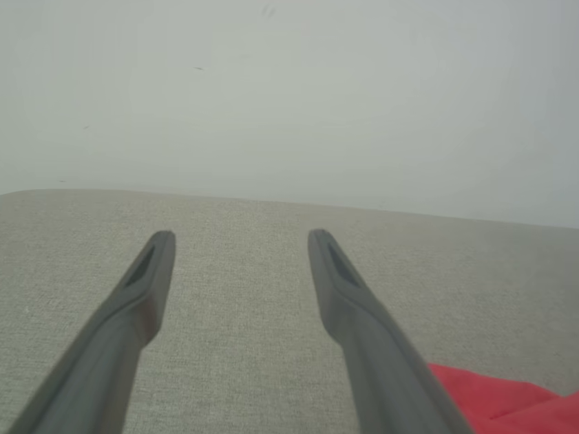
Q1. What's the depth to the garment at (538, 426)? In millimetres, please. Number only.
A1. 198

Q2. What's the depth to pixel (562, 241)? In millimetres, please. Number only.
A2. 491

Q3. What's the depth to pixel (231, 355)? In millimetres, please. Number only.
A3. 241

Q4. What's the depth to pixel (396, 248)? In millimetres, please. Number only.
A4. 407

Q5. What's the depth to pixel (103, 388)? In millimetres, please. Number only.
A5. 55

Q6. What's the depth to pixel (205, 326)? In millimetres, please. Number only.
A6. 259

